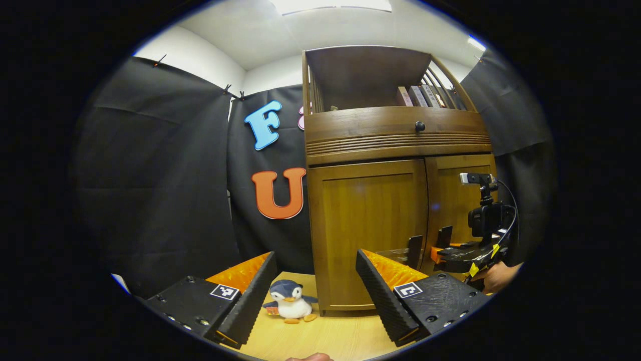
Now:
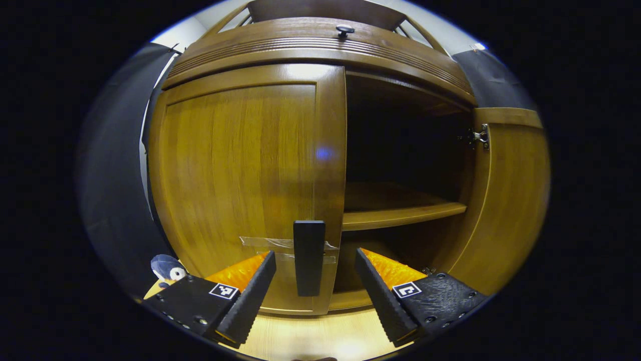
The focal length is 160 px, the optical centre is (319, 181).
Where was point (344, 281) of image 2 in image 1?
hidden
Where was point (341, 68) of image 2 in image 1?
[424, 160]
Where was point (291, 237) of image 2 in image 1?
[407, 247]
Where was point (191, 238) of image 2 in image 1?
[340, 259]
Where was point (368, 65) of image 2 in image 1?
[436, 152]
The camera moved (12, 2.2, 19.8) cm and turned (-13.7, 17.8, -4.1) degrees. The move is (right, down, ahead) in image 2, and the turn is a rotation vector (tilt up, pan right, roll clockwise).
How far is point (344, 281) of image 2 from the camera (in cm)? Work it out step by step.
Match in image 1: hidden, so can't triangulate
Depth ≈ 36.0 cm
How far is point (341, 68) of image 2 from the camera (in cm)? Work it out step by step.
Match in image 1: (424, 160)
Lens distortion: too large to triangulate
Depth ≈ 13.2 cm
